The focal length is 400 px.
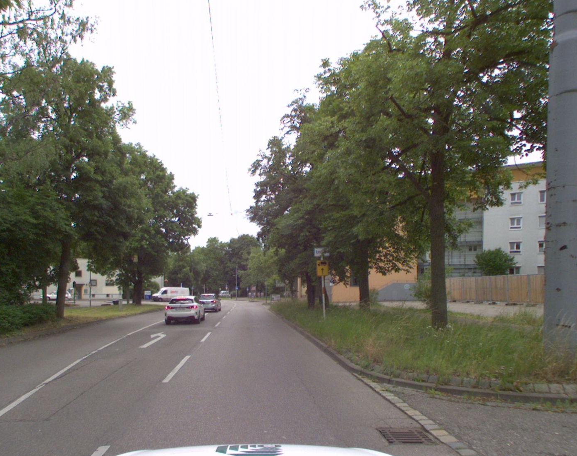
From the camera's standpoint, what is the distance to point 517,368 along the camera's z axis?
6.01 meters

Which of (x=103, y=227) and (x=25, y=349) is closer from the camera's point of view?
(x=25, y=349)

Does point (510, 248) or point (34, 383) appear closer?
point (34, 383)

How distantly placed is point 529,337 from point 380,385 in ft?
7.55

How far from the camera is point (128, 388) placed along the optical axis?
609cm

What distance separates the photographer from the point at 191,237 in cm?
4123

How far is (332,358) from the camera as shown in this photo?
30.4 ft

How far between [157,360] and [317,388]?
14.0ft

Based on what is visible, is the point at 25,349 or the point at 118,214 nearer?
the point at 25,349

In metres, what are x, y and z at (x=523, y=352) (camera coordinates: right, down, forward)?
(3.42, 1.86, 6.17)

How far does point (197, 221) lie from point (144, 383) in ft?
120

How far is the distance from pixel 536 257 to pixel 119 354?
1913 inches

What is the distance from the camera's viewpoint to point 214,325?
741 inches

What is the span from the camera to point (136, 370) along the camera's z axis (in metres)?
7.65

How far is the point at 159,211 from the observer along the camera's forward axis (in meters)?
35.8

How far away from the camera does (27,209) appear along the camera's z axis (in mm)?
14631

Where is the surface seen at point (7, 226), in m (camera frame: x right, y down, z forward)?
(-9.81, -0.10, 13.08)

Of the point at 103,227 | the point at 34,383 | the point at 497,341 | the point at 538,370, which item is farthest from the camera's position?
the point at 103,227

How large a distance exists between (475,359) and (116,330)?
15080mm

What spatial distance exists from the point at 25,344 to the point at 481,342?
1273 cm

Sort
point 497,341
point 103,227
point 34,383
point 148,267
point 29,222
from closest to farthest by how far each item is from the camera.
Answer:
point 34,383, point 497,341, point 29,222, point 103,227, point 148,267

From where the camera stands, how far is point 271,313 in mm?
29183

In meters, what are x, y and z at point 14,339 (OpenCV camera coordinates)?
(-9.56, 3.75, 12.51)
